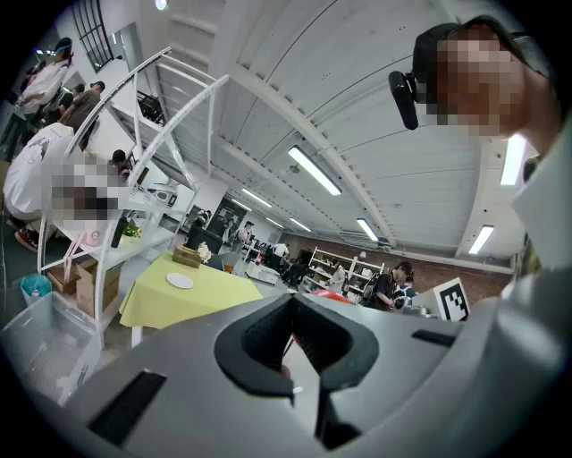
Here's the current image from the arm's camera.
<question>Estimate the distance from the camera to the white plate located at [180, 281]. I need it in metres.</question>
<answer>0.60 m</answer>
<question>Which one is farther, camera-wise: the spot at pixel [368, 226] or the spot at pixel [348, 126]?</question>
<answer>the spot at pixel [368, 226]</answer>
<question>i need the depth for the spot at pixel [249, 110]
I need it in metres.</question>
<answer>1.78 m</answer>
<question>If you measured from the camera, would the spot at pixel [389, 216] or the spot at pixel [254, 122] be closer?</question>
<answer>the spot at pixel [254, 122]</answer>
